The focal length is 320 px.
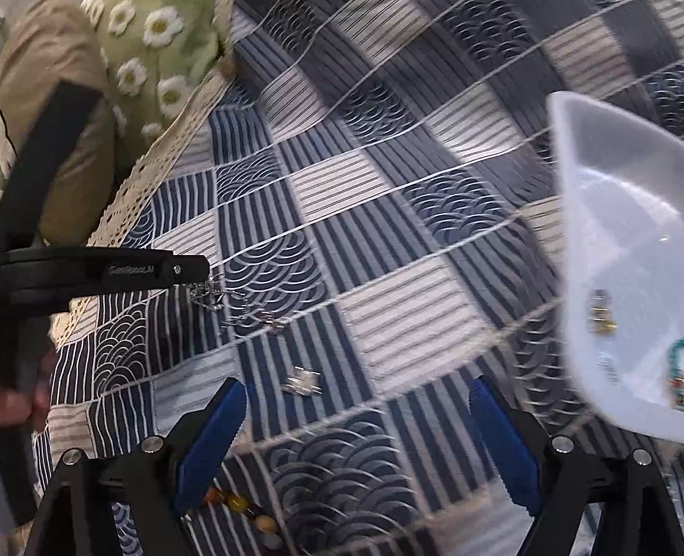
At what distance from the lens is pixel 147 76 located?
24.5 centimetres

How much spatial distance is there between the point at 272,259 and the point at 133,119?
271 mm

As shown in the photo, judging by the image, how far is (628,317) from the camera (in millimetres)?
152

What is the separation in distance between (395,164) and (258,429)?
23.7 cm

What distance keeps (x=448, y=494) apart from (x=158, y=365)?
20.7cm

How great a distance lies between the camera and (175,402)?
7.14 inches

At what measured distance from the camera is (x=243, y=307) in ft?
0.703

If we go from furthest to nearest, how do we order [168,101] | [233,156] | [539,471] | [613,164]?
[233,156]
[168,101]
[613,164]
[539,471]

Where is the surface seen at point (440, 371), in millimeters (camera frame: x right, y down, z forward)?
(54, 52, 165)

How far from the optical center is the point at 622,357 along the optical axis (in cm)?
14.0

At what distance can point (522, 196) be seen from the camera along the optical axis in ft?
0.735

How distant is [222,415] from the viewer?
0.088m

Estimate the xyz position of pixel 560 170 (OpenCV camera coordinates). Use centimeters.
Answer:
(12.6, -6.4, 14.5)

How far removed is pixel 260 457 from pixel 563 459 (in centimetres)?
15.3

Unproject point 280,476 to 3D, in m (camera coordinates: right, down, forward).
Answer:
(-0.035, 0.108, 0.147)

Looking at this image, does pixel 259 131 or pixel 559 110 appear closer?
pixel 559 110

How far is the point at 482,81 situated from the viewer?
0.237 meters

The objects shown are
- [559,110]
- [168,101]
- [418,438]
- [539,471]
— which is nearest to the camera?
[539,471]

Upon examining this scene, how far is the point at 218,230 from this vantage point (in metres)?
0.264

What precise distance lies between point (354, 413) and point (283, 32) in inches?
14.83

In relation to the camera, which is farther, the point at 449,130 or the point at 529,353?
the point at 449,130

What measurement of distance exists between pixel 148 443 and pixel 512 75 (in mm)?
348

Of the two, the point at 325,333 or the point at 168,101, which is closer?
the point at 325,333
